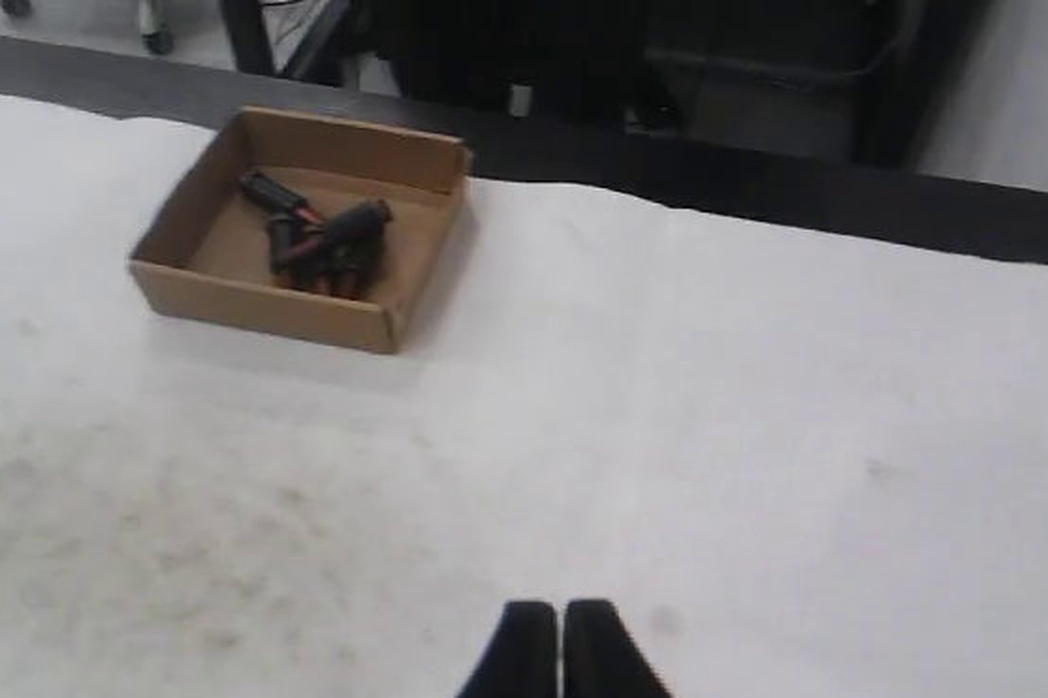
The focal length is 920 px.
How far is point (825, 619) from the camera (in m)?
0.450
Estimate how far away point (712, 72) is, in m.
1.986
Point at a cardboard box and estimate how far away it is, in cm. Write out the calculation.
Location: (394, 170)
Edges: (168, 200), (438, 249)
Span in the image = √((438 − 168)² + (249 − 200)²) = 274 px
Physical span ≈ 17.0 cm
Depth = focal length × physical span / span in the image = 920 × 17.0 / 274 = 57.1 cm
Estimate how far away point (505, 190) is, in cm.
63.4
